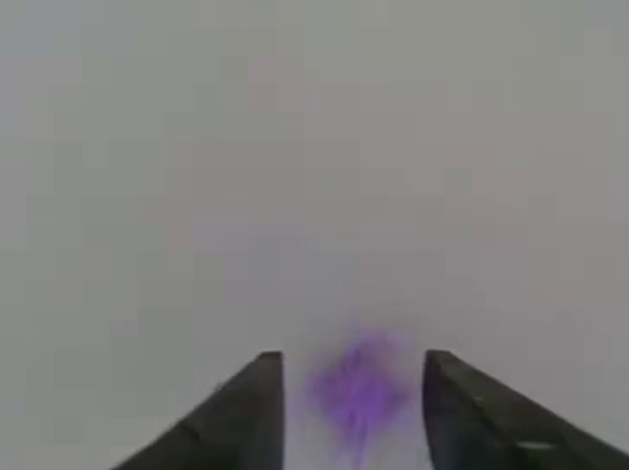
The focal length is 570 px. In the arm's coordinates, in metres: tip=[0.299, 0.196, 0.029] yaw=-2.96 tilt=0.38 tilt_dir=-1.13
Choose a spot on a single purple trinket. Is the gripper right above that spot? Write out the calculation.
Single purple trinket: pixel (356, 399)
Going straight down, the gripper lands at: (358, 361)
Error right in the picture ≈ -0.001 m
Error up in the picture ≈ -0.010 m
Picture right, in the arm's axes = (cos(yaw), sin(yaw)) = (cos(-2.96), sin(-2.96)) = (-0.984, -0.181)
Picture up, in the arm's axes = (-sin(yaw), cos(yaw)) = (0.181, -0.984)
Move = error right × picture right + error up × picture up = -0.001 × (-0.984, -0.181) + (-0.010) × (0.181, -0.984) = (-0.001, 0.010) m
Target = tip + move = (0.299, 0.196) + (-0.001, 0.010) = (0.298, 0.206) m
Length of the move = √((-0.001)² + 0.010²) = 0.010 m
Lined up (within 0.02 m)? 0.010 < 0.02, so yes
